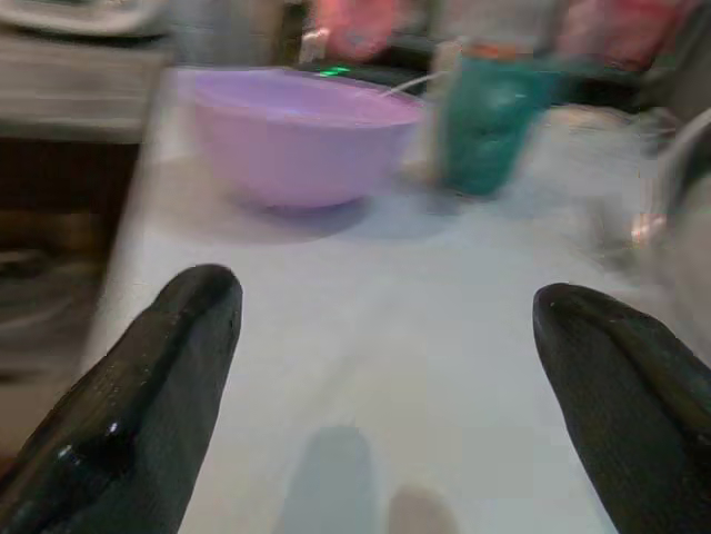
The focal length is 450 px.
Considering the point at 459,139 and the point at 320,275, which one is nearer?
the point at 320,275

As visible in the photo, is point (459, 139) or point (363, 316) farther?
point (459, 139)

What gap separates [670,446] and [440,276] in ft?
0.572

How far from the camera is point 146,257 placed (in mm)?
215

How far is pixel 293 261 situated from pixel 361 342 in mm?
66

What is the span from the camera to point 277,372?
16.3 cm

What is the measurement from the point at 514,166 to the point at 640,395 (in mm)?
288

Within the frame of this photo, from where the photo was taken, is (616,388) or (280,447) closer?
(616,388)

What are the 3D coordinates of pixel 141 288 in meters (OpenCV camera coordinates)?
(-0.094, 0.010, 0.195)

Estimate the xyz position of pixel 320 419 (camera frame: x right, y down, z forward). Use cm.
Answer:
(-1.3, 5.1, 14.8)

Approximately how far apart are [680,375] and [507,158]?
274 millimetres

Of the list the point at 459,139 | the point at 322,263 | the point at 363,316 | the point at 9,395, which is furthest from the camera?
the point at 9,395

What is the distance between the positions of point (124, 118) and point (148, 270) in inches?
9.87

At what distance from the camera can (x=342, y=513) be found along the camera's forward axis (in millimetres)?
123

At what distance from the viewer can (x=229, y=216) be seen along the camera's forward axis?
0.262m

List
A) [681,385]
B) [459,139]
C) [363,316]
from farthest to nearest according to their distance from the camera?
[459,139] → [363,316] → [681,385]

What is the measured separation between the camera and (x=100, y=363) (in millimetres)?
65

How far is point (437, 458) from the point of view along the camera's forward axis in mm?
142

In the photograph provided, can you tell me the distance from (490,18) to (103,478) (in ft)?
2.957

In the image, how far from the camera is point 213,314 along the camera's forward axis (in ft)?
0.262

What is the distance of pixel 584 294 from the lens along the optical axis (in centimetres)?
8.8

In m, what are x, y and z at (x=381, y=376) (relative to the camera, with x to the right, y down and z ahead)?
(0.008, 0.041, 0.168)

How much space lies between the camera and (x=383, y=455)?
0.461 ft
